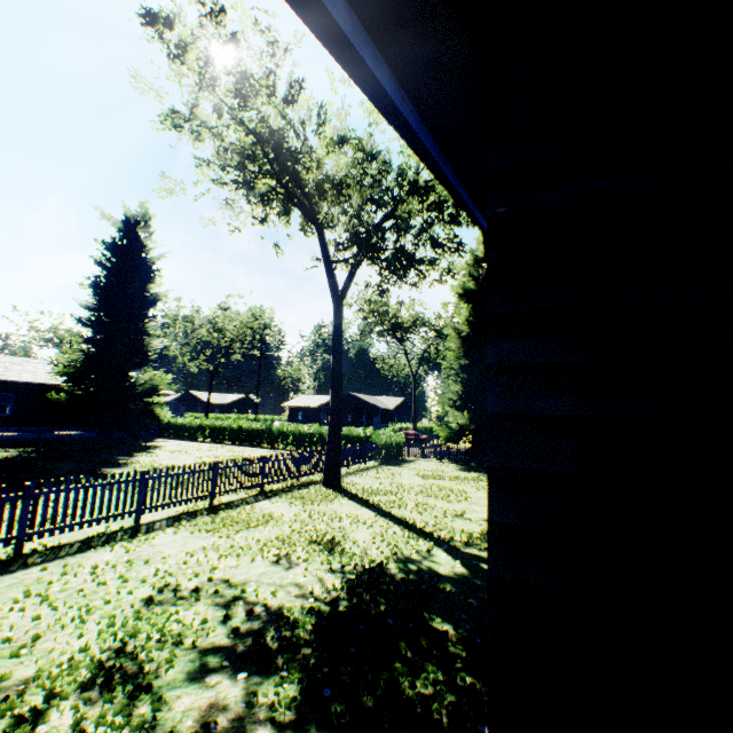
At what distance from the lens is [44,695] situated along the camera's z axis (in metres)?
3.78

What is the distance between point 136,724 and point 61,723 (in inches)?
29.3

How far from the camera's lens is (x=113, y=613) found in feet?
17.9

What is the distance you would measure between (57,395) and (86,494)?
82.9 feet

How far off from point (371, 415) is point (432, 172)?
58.9 m

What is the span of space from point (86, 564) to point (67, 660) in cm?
325

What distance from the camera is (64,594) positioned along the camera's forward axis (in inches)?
233

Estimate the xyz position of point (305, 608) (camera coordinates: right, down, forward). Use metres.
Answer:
(-0.97, 3.83, 5.79)

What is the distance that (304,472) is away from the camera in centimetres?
1694

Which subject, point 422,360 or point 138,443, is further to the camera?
point 422,360

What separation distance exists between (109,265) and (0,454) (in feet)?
56.0

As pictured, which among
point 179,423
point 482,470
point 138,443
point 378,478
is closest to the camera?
point 378,478

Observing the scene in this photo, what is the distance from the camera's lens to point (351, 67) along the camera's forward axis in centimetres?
153

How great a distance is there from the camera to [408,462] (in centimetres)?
2603

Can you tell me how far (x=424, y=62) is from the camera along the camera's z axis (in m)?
1.75

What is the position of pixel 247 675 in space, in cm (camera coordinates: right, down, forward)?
(-139, 363, 430)

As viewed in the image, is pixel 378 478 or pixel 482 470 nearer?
pixel 378 478

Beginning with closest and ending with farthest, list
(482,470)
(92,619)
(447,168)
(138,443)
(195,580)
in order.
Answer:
(447,168) < (92,619) < (195,580) < (482,470) < (138,443)

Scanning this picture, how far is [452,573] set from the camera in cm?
744

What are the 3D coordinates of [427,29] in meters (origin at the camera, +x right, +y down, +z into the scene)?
(0.26, -1.41, 1.53)

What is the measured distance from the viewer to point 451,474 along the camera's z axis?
20938 mm

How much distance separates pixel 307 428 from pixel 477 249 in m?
19.6

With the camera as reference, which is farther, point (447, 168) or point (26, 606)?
point (26, 606)
